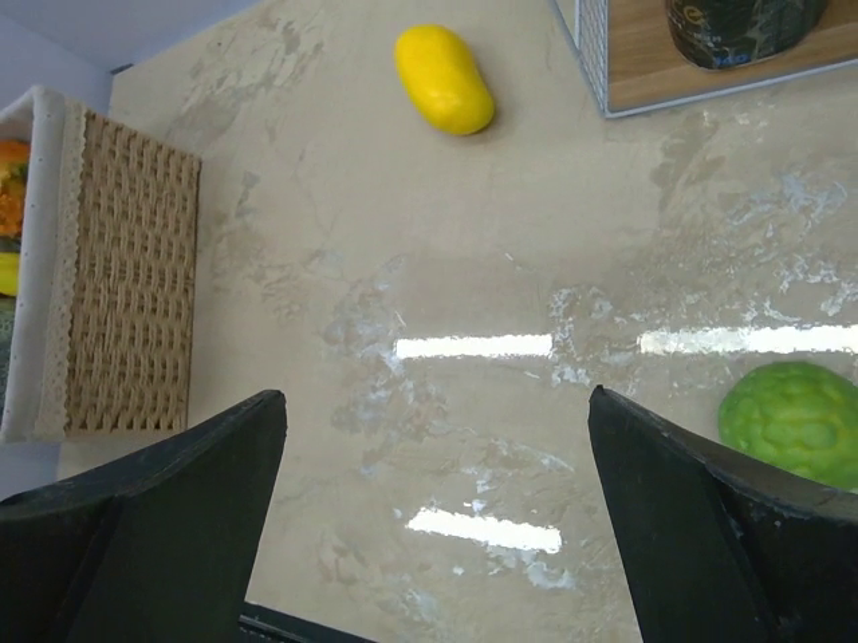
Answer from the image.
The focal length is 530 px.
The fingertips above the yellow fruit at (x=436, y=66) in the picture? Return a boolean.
false

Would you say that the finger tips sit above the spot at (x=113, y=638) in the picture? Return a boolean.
true

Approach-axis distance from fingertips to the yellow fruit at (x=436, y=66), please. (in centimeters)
36 centimeters

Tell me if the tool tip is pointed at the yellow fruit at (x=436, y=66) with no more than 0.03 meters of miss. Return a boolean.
false

